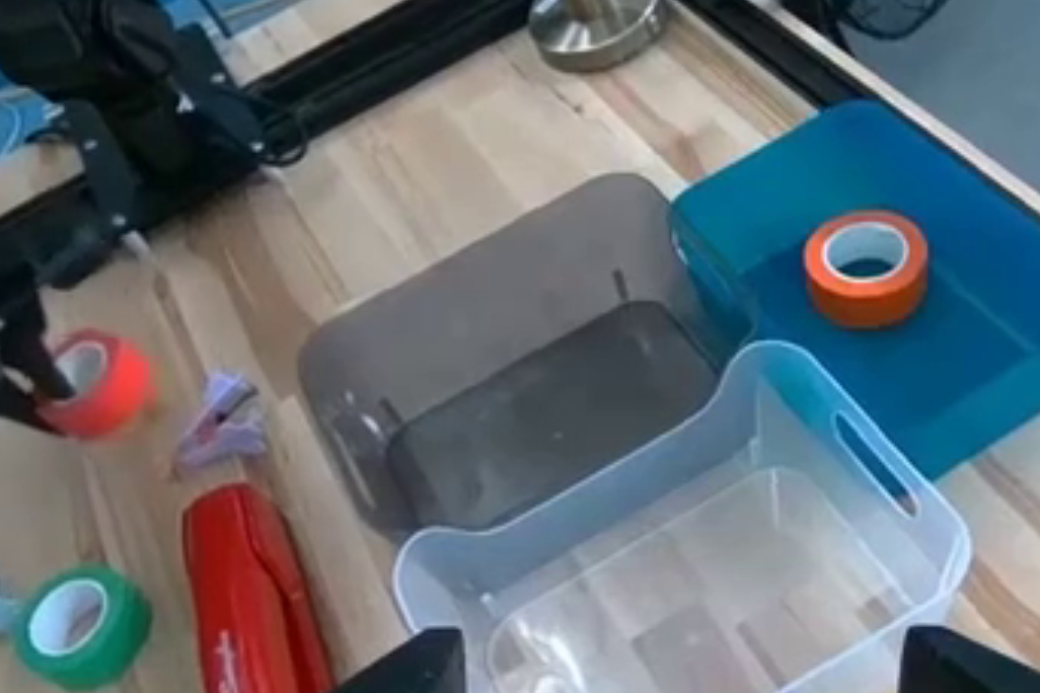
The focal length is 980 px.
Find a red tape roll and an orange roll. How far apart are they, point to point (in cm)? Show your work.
Red tape roll: at (110, 372), depth ≈ 54.4 cm
Orange roll: at (868, 256), depth ≈ 52.2 cm
Offset across the image ≈ 42.0 cm
Depth offset = 54.4 - 52.2 = 2.2 cm
Distance = √(offset across the image² + depth offset²) = √(42.0² + 2.2²) = 42.1 cm
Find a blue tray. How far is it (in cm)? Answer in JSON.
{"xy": [995, 323], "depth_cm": 49.2}
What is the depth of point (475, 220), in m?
0.625
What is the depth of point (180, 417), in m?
0.591
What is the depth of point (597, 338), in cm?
54.9
